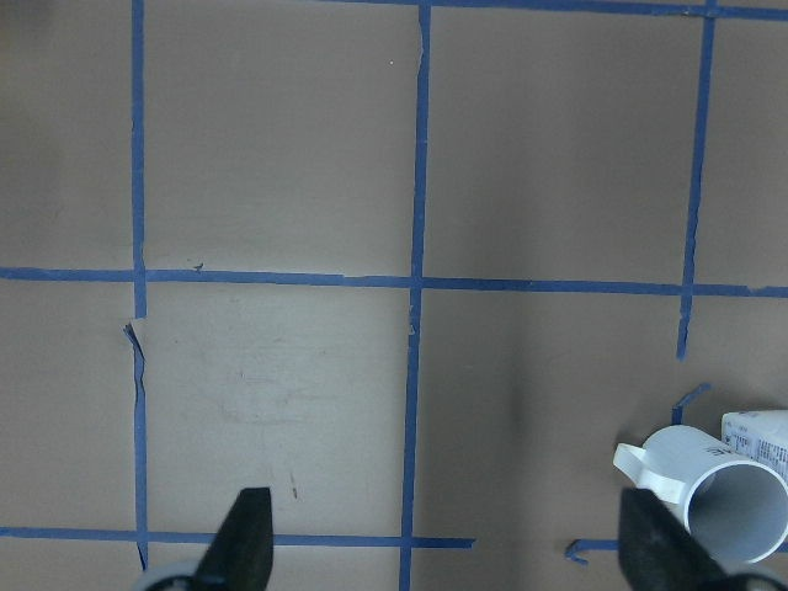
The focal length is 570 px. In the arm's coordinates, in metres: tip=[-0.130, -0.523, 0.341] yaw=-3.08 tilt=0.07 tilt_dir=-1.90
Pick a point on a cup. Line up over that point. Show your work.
Cup: pixel (729, 499)
Going straight down, the gripper lands at: (404, 344)
Error right in the picture: about 0.275 m
Error up in the picture: about -0.137 m
Picture right, in the arm's axes = (cos(yaw), sin(yaw)) = (cos(-3.08), sin(-3.08)) = (-0.998, -0.062)
Picture up, in the arm's axes = (-sin(yaw), cos(yaw)) = (0.062, -0.998)
Move = error right * picture right + error up * picture up = 0.275 * (-0.998, -0.062) + (-0.137) * (0.062, -0.998) = (-0.283, 0.120) m
New position = tip + move = (-0.130, -0.523) + (-0.283, 0.120) = (-0.413, -0.403) m
Distance to move = sqrt((-0.283)^2 + 0.120^2) = 0.307 m
Lined up to begin with (within 0.02 m)? 0.307 >= 0.02, so no
